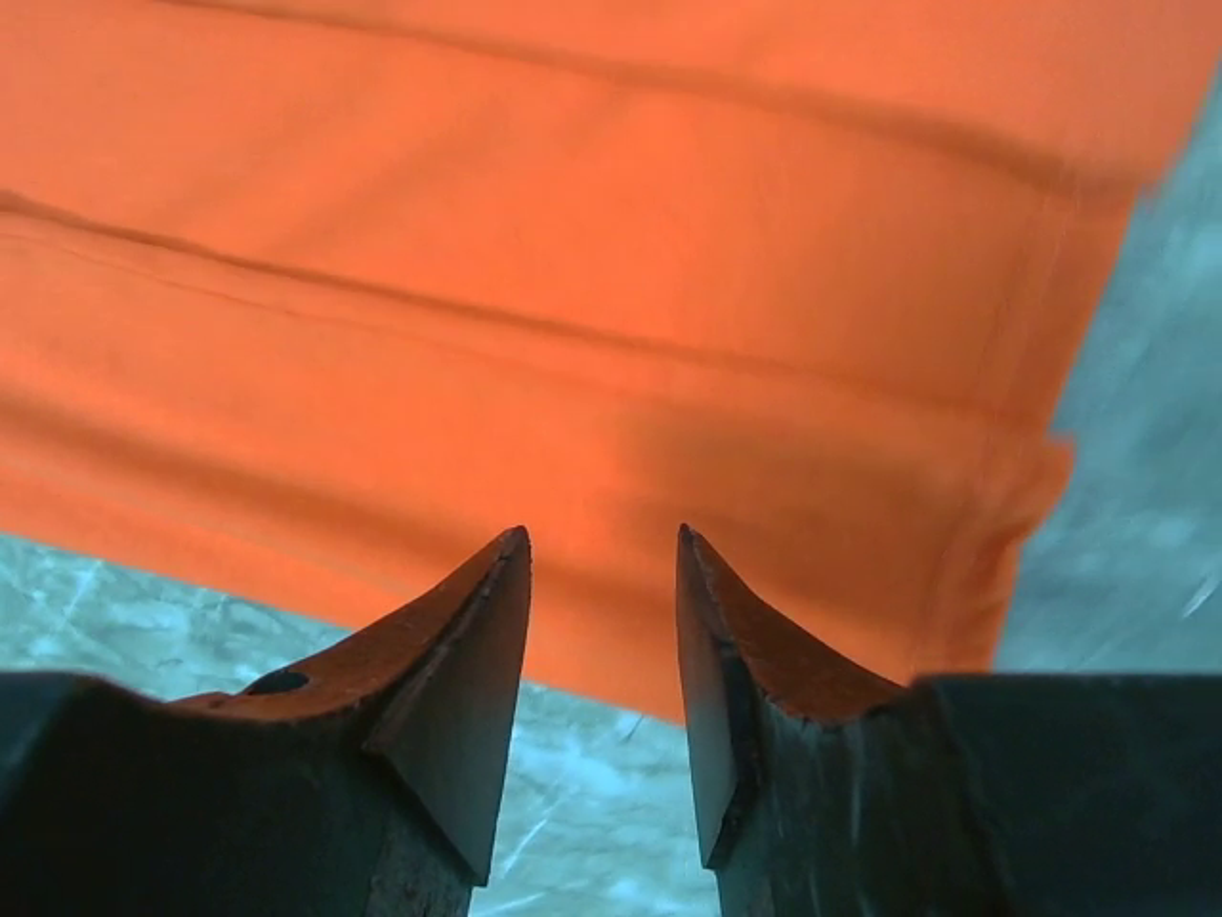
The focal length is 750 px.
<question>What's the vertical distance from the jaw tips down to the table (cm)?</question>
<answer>4.3cm</answer>
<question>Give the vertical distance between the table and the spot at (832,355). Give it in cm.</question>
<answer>0.0cm</answer>
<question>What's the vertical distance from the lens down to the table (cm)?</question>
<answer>17.7cm</answer>
